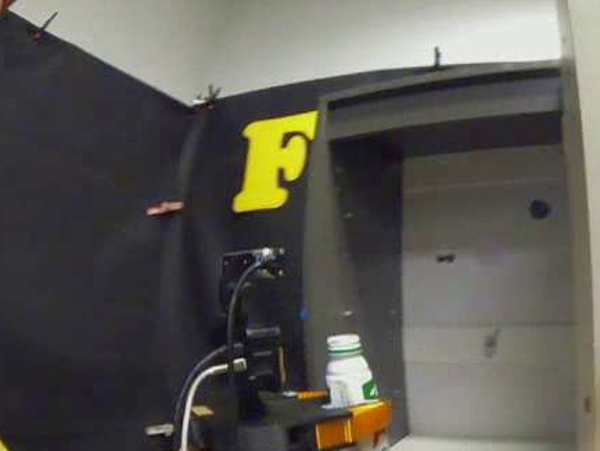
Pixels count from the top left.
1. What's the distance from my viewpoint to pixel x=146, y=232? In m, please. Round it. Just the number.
1.34
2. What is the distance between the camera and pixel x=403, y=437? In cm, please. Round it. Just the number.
69
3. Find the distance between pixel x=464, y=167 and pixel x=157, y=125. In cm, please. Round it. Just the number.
114
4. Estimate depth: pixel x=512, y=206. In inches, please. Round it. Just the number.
28
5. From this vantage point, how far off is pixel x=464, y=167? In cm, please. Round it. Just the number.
79
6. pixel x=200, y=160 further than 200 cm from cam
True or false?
false
